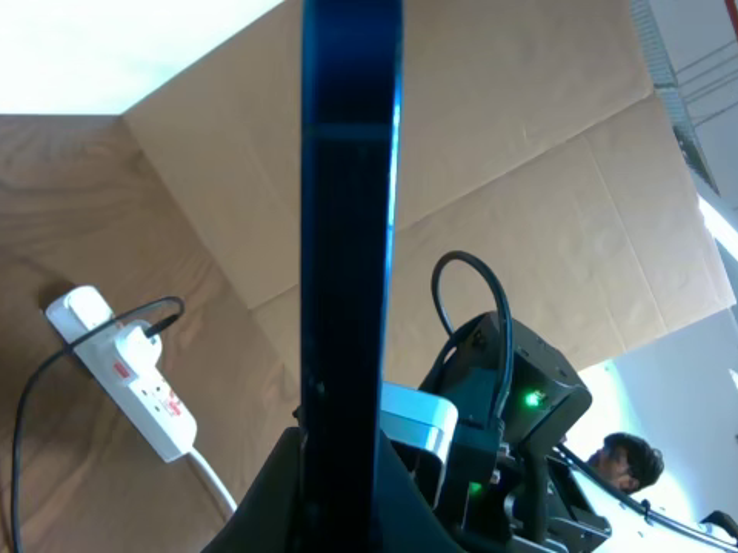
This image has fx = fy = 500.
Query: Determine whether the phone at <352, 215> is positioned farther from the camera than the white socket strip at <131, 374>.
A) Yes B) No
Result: B) No
